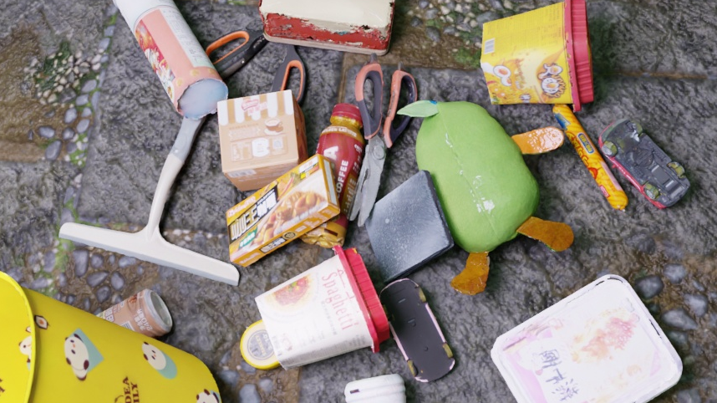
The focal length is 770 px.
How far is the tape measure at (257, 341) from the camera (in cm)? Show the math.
Endpoints: (252, 323), (270, 369)
Real span ≈ 5.8 cm
Span in pixels = √((270 - 252)² + (369 - 323)²) = 49 px
Distance from the camera = focal length · real span / span in pixels = 770 · 5.8 / 49 = 91.1 cm
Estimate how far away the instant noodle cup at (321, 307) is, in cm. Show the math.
Endpoints: (265, 331), (375, 291)
Real span ≈ 13.0 cm
Span in pixels = √((375 - 265)² + (331 - 291)²) = 117 px
Distance from the camera = focal length · real span / span in pixels = 770 · 13.0 / 117 = 85.6 cm
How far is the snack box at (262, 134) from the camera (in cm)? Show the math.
Endpoints: (261, 93), (261, 187)
Real span ≈ 11.6 cm
Span in pixels = 187 - 93 = 94 px
Distance from the camera = focal length · real span / span in pixels = 770 · 11.6 / 94 = 95.0 cm
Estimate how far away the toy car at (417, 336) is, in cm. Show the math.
Endpoints: (392, 282), (439, 379)
Real span ≈ 12.5 cm
Span in pixels = √((439 - 392)² + (379 - 282)²) = 108 px
Distance from the camera = focal length · real span / span in pixels = 770 · 12.5 / 108 = 89.1 cm
